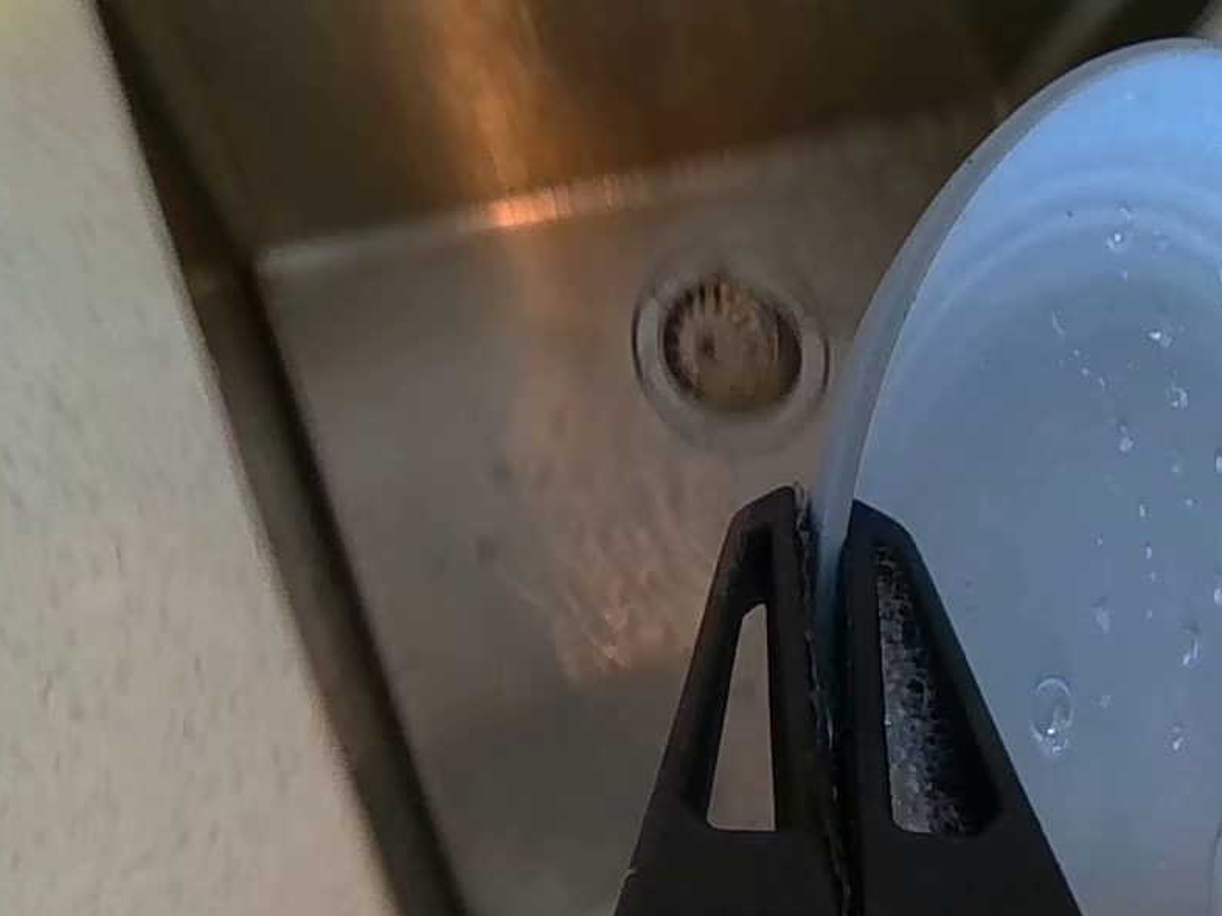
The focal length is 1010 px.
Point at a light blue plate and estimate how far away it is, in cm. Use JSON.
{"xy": [1171, 429], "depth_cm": 19.2}
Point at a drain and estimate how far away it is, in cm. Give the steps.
Position in the image: (729, 343)
Endpoints: (635, 354), (825, 354)
Apparent span = 825 - 635 = 190 px
Actual span ≈ 12.0 cm
Distance = focal length * actual span / apparent span = 1010 * 12.0 / 190 = 63.8 cm
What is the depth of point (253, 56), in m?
0.41
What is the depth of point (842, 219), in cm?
65.5
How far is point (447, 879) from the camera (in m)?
0.50
